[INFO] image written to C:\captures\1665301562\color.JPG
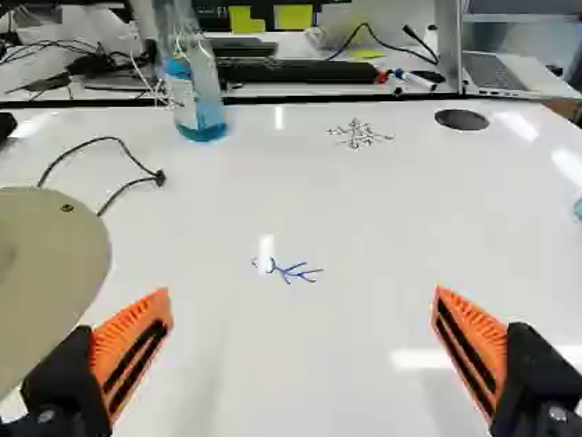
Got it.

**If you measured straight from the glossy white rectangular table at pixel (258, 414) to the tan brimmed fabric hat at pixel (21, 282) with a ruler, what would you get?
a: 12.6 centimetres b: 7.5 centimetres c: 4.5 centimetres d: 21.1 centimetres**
d

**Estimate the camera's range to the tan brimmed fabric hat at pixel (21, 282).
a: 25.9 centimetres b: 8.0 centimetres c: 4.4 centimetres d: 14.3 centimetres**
a

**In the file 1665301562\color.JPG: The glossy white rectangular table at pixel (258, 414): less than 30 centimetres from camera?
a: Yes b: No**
a

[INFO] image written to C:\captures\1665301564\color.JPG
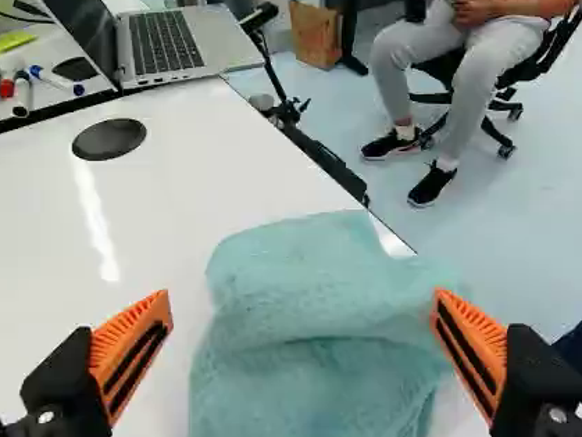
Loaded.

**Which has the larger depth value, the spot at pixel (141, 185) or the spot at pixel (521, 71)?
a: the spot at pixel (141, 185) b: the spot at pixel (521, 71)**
b

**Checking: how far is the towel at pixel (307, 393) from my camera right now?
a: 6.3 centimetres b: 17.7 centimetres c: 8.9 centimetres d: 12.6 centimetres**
b

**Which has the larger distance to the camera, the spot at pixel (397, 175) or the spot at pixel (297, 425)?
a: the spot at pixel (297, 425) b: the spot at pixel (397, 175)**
b

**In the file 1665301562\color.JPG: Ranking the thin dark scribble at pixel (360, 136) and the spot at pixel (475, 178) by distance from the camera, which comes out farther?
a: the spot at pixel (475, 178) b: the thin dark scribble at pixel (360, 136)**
b

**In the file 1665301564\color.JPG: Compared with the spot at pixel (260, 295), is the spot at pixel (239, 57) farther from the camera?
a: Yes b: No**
a

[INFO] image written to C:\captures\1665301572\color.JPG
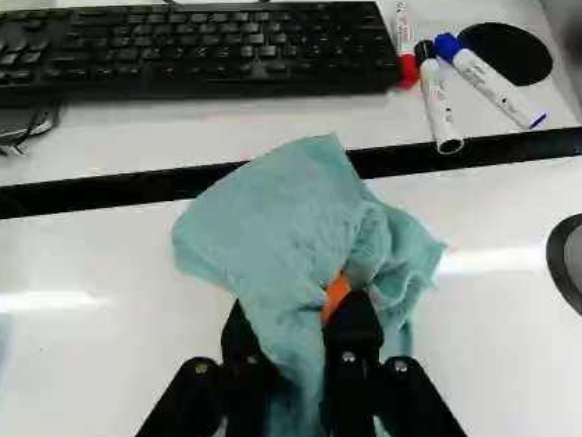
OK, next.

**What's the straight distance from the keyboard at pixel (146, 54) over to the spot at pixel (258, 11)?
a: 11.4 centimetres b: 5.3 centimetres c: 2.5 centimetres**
a

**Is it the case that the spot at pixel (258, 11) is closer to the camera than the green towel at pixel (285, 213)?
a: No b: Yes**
a

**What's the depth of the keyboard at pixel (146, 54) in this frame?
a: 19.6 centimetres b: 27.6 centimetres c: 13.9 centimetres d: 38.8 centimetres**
b

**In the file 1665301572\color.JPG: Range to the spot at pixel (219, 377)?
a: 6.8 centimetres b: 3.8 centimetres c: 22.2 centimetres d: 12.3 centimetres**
d

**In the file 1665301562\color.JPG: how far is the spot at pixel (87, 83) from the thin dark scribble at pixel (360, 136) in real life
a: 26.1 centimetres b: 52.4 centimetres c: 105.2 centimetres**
b

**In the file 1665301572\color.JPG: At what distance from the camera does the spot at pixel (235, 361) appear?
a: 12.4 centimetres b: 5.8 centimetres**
a

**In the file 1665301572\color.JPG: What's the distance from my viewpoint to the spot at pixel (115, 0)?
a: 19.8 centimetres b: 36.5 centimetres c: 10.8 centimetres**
b

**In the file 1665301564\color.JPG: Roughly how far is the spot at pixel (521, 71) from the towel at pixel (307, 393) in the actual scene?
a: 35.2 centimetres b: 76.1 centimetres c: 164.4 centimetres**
c

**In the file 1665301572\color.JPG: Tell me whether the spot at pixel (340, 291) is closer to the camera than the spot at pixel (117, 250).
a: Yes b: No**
a

